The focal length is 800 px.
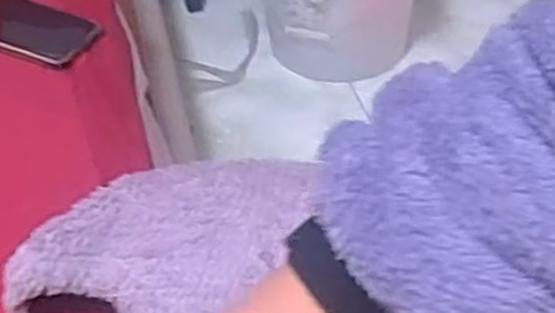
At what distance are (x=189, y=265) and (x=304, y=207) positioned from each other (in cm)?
7.0

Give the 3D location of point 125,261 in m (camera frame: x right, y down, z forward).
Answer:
(-0.084, 0.059, 0.468)

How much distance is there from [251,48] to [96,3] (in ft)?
2.001

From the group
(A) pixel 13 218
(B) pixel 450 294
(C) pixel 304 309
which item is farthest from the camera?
(A) pixel 13 218

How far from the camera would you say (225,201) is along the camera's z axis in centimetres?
47.0

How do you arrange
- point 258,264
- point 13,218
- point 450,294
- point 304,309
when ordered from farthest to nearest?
point 13,218, point 258,264, point 304,309, point 450,294

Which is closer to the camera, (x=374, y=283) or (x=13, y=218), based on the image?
(x=374, y=283)

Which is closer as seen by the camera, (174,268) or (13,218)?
(174,268)

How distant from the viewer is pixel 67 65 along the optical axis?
714mm

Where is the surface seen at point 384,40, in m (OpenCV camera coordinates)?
(0.176, -0.190, 1.299)

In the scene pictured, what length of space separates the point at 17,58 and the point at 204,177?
11.52 inches

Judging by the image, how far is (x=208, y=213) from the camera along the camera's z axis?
0.467 metres

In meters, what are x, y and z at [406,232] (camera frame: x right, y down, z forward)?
(0.043, 0.026, 0.264)

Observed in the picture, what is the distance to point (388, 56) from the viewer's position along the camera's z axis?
4.361ft

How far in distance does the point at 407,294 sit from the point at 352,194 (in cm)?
4.1

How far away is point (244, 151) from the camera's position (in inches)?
46.75

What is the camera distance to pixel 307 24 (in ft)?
4.156

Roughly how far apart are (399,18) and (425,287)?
107.2 centimetres

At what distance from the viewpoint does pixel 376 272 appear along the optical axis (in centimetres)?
27.0

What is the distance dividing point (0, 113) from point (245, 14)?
0.845 m

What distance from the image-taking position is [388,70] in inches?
52.31

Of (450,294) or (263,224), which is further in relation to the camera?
(263,224)

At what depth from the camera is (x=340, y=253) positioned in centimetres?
27.9
